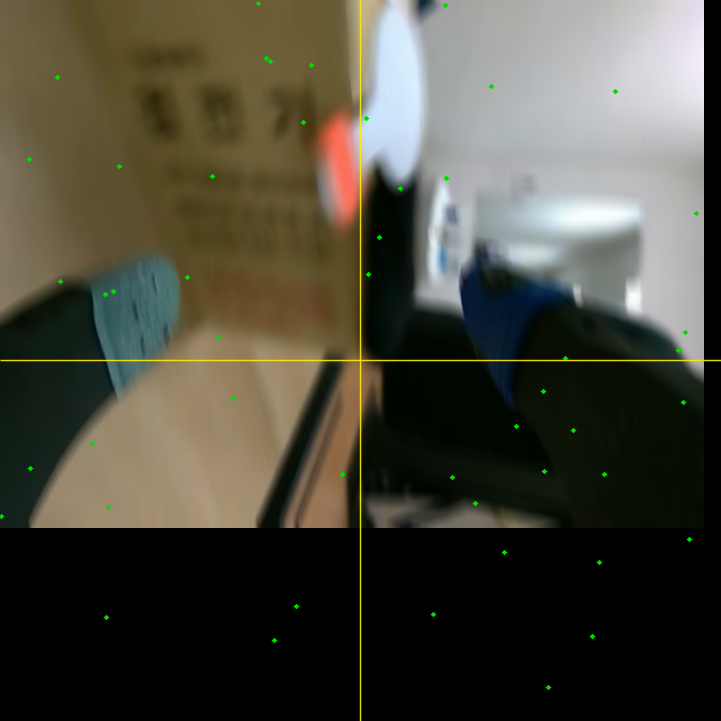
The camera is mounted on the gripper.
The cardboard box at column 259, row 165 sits seven inches from the camera.
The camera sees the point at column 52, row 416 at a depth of three inches.
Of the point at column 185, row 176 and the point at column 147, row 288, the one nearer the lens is the point at column 147, row 288.
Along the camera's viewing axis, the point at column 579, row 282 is ninety-six inches out.
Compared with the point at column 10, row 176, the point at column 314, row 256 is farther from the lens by two inches.
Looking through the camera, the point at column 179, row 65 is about six inches away.
